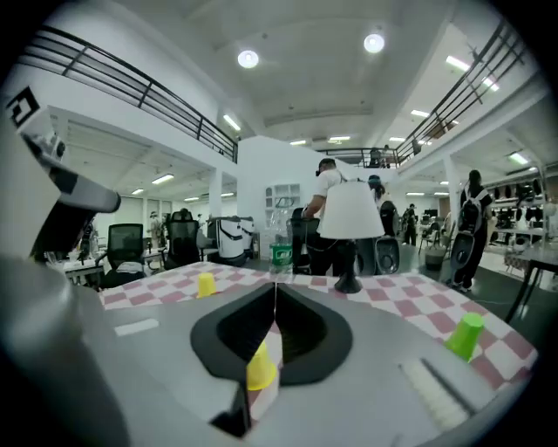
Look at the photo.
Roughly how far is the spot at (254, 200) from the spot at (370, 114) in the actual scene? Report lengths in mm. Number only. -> 6159
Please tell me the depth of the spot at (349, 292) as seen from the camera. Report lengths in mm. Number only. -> 365
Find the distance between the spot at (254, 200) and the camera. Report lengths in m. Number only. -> 3.440
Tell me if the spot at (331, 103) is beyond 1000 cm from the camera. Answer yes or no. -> No.
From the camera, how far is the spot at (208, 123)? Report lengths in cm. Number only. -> 261.2
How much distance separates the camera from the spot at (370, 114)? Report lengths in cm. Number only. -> 404.4
